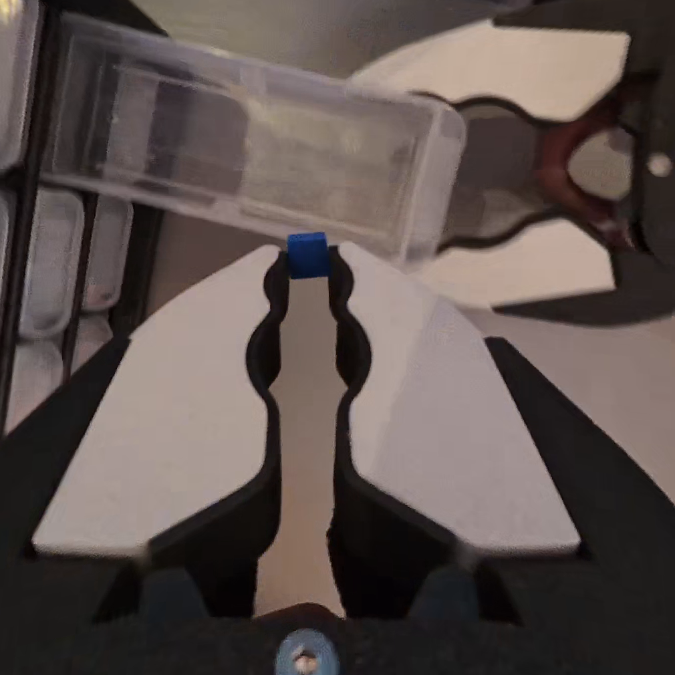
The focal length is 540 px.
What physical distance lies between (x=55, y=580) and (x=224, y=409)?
0.030 m

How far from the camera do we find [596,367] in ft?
0.989

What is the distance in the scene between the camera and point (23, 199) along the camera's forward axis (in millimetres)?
176

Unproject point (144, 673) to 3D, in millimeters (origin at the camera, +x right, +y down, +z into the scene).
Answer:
(-18, 30, 51)

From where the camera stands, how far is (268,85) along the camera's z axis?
0.598 feet

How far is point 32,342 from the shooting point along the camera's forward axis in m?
0.202

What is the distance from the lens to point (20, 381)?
20.1 cm

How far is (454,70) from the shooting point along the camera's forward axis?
174 millimetres

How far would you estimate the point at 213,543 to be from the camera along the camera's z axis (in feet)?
0.228

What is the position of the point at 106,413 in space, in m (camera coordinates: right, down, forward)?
(-0.035, 0.011, 0.080)

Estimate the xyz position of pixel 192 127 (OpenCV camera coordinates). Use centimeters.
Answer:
(-5.5, -8.0, 19.2)

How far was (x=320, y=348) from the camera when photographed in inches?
11.93

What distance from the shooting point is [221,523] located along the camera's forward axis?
0.069 metres
